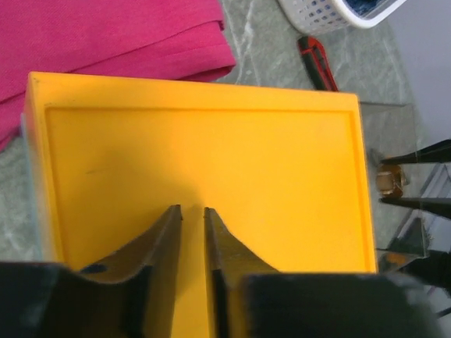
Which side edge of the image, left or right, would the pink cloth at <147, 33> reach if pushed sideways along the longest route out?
Right
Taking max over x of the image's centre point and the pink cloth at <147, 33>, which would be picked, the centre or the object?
The centre
